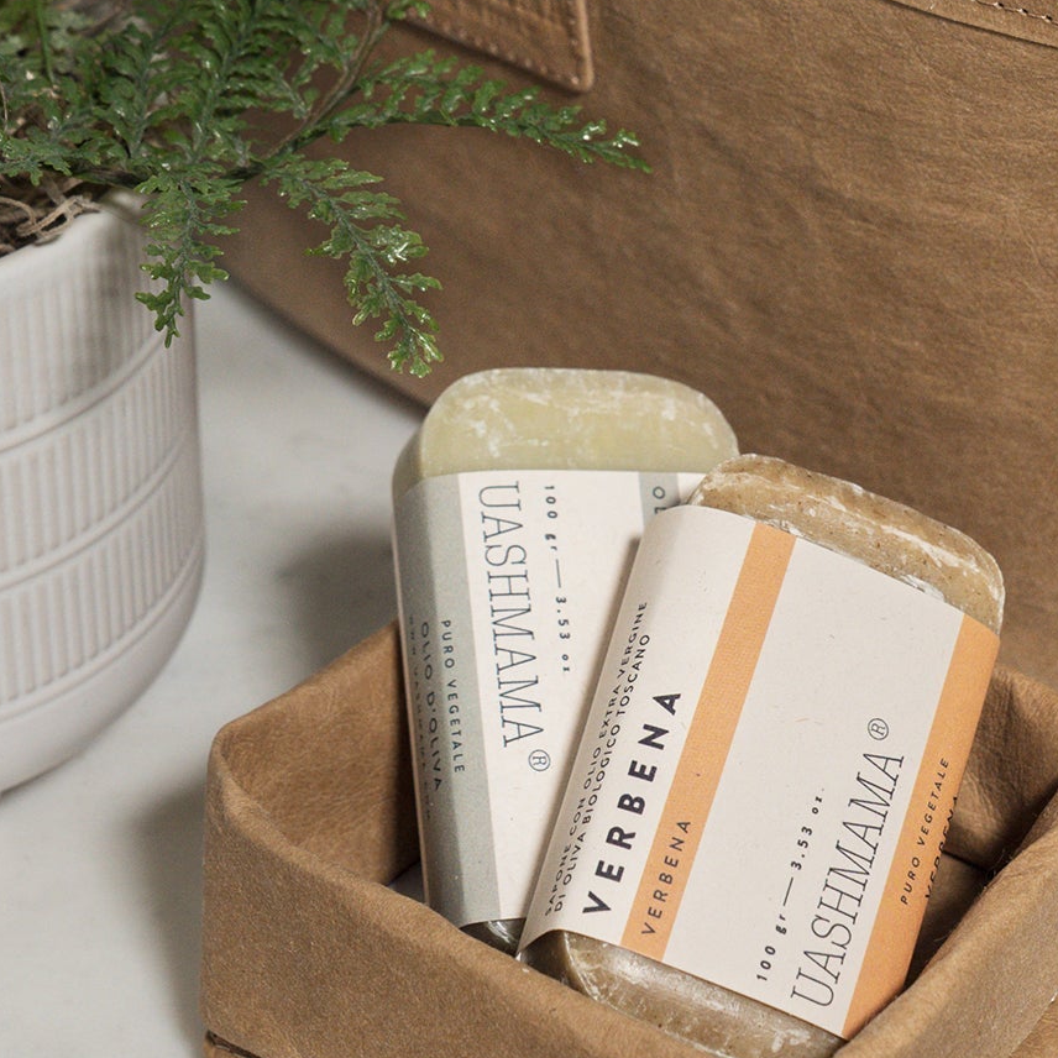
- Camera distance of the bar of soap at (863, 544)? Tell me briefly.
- Around 51.1 cm.
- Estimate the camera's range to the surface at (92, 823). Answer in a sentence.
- The camera is 57.6 cm from the surface at (92, 823).
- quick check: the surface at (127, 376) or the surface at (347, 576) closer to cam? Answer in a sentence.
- The surface at (127, 376) is closer to the camera.
